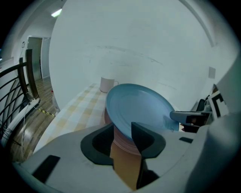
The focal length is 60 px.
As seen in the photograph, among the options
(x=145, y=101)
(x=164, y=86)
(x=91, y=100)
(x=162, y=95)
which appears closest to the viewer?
(x=145, y=101)

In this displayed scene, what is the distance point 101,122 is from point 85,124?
0.05m

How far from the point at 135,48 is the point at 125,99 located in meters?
0.38

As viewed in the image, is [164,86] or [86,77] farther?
[164,86]

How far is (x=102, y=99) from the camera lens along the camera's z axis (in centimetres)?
28.7

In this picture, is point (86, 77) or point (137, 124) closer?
point (137, 124)

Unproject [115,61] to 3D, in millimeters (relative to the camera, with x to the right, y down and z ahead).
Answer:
(-43, -239, 360)

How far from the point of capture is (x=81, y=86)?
43.3 centimetres

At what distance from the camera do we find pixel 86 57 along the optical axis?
0.33 metres

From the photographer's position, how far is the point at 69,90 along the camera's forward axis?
0.44 metres

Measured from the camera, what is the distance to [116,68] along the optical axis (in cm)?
38.3

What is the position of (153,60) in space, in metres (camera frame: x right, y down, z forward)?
(0.244, -0.264, 0.355)

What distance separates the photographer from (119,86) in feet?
0.60

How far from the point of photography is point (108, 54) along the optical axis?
33.4 centimetres

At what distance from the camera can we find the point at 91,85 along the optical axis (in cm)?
38.9

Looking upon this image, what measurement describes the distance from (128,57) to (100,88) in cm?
28.5

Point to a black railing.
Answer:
[30, 75]

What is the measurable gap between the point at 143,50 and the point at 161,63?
0.586 ft
